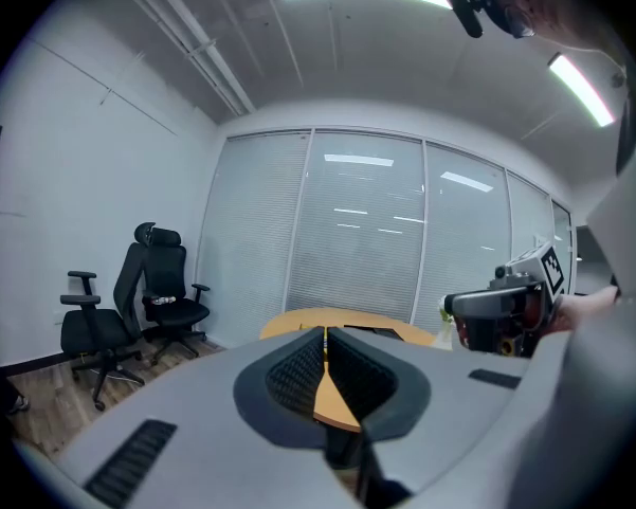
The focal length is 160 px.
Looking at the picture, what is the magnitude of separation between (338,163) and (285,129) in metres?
0.703

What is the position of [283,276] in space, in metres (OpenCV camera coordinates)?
(-0.303, 0.194, 1.365)

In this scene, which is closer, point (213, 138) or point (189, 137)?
point (189, 137)

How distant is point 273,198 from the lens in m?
1.402

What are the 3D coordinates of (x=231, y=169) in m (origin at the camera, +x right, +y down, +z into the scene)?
(-0.947, -0.919, 1.493)

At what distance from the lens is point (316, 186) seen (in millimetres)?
1347

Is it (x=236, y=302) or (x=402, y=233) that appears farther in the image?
(x=236, y=302)

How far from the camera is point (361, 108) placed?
1279 millimetres

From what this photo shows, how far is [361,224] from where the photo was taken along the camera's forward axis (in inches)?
50.28

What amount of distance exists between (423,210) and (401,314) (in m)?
0.906

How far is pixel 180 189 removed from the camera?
4.318ft

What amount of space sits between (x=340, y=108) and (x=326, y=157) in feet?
2.132

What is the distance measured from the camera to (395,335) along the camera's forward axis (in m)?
0.648

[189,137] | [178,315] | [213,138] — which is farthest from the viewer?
[213,138]

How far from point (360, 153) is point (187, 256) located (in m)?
2.093

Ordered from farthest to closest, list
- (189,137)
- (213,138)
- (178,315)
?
1. (213,138)
2. (189,137)
3. (178,315)

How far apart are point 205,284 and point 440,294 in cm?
227.1

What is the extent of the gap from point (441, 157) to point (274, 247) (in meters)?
1.816

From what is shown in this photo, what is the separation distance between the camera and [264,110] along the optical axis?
1447mm

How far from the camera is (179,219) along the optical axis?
1.376 meters

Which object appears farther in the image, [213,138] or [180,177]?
[213,138]

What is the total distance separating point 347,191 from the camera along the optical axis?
130.3 cm

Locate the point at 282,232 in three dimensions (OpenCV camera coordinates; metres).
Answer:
(-0.317, -0.196, 1.379)
